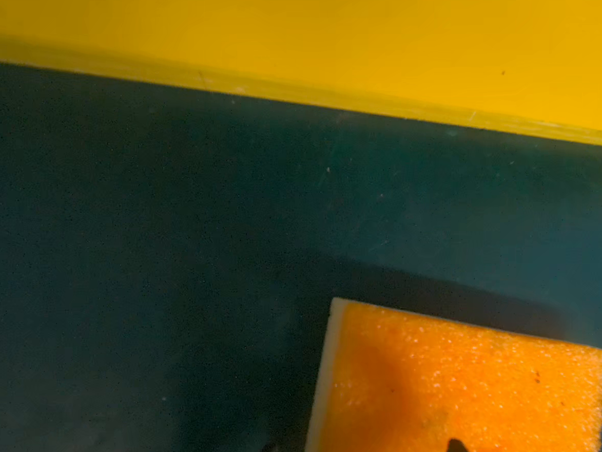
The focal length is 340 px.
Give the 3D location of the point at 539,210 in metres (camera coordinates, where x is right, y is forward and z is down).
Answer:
(0.106, 0.139, -0.006)

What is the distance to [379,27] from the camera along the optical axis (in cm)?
11.9

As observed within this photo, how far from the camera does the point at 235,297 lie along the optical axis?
0.111 meters

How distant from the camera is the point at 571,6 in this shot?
5.46 inches

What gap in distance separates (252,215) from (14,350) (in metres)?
0.068

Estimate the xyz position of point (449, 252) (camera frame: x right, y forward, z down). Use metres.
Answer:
(0.059, 0.127, 0.010)

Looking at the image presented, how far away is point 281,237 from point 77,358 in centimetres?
6.2

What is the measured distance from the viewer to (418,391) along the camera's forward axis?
99 millimetres

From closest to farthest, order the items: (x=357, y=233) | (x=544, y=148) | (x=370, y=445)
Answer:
(x=370, y=445) → (x=357, y=233) → (x=544, y=148)

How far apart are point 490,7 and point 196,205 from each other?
127 mm

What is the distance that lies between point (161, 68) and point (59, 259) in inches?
2.14

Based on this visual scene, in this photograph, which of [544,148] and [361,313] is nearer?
[361,313]

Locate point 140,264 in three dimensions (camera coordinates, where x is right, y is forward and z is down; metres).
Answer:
(-0.044, 0.107, 0.011)

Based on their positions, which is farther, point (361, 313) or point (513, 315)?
point (513, 315)

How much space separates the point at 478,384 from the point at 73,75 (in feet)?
0.475

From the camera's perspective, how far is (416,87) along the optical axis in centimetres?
12.0

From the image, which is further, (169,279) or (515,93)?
(515,93)

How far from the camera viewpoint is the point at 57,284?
0.338 ft

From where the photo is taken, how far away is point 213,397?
0.107 metres

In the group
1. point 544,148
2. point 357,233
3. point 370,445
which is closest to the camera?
point 370,445

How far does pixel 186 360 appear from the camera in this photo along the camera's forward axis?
106mm

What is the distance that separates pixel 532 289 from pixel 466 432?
2.71 inches

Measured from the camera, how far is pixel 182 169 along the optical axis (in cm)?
11.1
